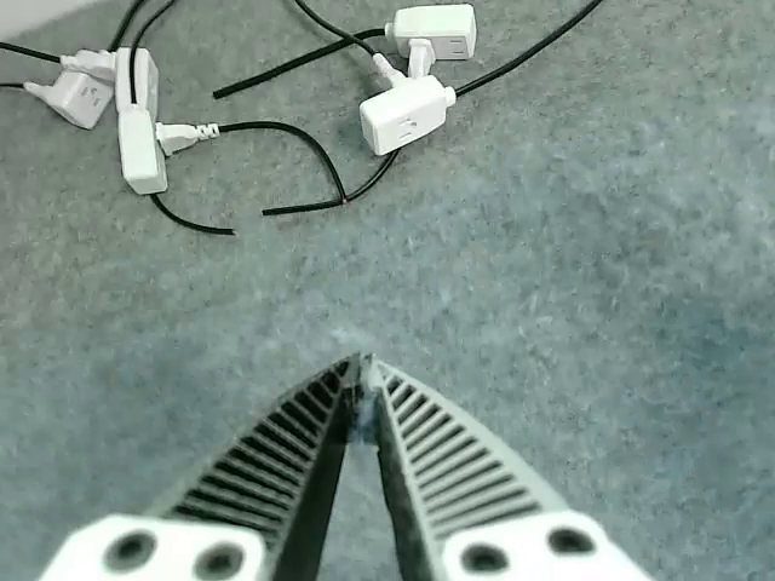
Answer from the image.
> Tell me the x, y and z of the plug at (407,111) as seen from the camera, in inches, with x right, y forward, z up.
(0.5, 12.0, 3.9)
